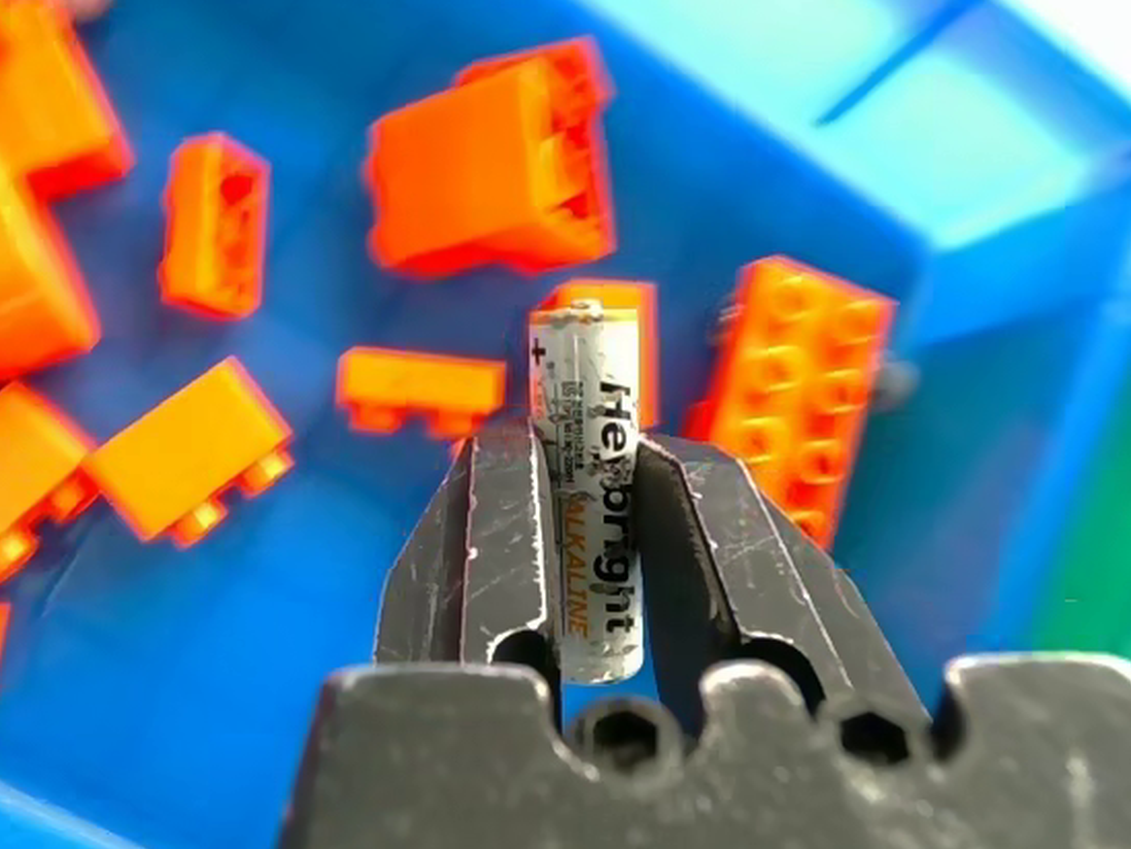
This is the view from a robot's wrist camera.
At a constant speed, which of the silver battery at (581, 345) or the orange brick at (215, 437) would the camera reach later if heading straight for it?
[A] the orange brick
[B] the silver battery
[A]

Which image half, right or left, should the arm drop a lid in so it shares a side with the orange brick at (215, 437)?
[A] left
[B] right
[A]

With view-space z negative in front of the camera, would the silver battery at (581, 345) or the orange brick at (215, 437) have a z of greater magnitude? Choose the silver battery at (581, 345) or the orange brick at (215, 437).
[A] the orange brick
[B] the silver battery
[A]

With image x growing to the right, if the target is the silver battery at (581, 345) and the gripper is at the orange brick at (215, 437), is the error (target x minus gripper x) negative or positive?
[A] positive
[B] negative
[A]

